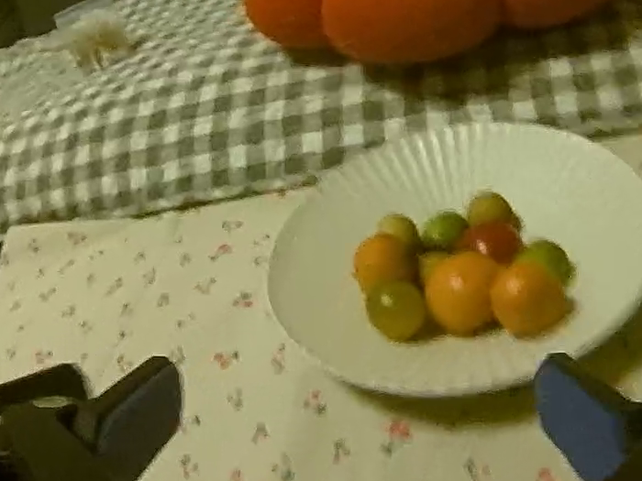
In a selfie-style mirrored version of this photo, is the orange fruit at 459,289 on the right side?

No.

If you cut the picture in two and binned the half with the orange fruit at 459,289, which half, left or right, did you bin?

Right.

